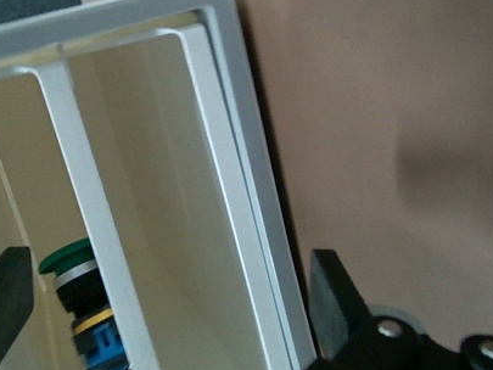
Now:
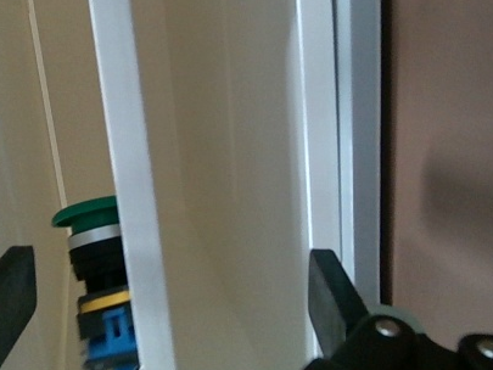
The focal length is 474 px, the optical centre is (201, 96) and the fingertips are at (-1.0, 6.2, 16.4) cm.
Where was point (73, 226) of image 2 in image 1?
[56, 270]
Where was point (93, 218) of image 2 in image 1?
[71, 259]
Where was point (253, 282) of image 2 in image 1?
[214, 292]
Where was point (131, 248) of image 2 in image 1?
[106, 273]
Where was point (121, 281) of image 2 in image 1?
[103, 303]
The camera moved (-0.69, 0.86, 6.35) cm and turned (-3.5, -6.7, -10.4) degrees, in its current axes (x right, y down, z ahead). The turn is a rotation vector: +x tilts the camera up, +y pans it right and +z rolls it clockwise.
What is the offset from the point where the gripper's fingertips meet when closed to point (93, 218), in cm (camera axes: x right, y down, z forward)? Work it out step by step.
Match in image 1: (71, 259)
Lens distortion: small, but the point shifts too little to triangulate reliably
Depth by eye ≈ 20.3 cm
Right of the camera = (x - centre x) · depth / focal length = (93 - 201) · 20.3 / 474 = -4.6 cm
Down from the camera = (y - centre y) · depth / focal length = (218 - 96) · 20.3 / 474 = 5.2 cm
Offset = (right, down, depth) - fingertips = (-4.6, 5.2, 20.3) - (-1.0, 6.2, 16.4) = (-3.6, -1.0, 3.9) cm
Between the fingers? no
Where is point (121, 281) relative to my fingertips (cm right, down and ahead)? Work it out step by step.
Match in image 1: (103, 303)
Lens distortion: small
Without the rotation = (103, 303) rotated by (3.5, 6.7, 10.4) degrees = (130, 251)
Shift in y = 251 - 281 = -30 px
Pixels from centre = 251 - 96 = 155 px
Depth = (focal length · move down - pixels from centre · move ahead) / shift = (474 · 0.86 - 155 · 6.35) / (-30) = (407.64 - 984.25) / (-30) = -576.61 / (-30) = 19.2 cm
Right of the camera = (x - centre x) · depth / focal length = (121 - 201) · 19.2 / 474 = -3.2 cm
Down from the camera = (y - centre y) · depth / focal length = (281 - 96) · 19.2 / 474 = 7.5 cm
Offset = (right, down, depth) - fingertips = (-3.2, 7.5, 19.2) - (-1.0, 6.2, 16.4) = (-2.2, 1.3, 2.8) cm
Between the fingers? no
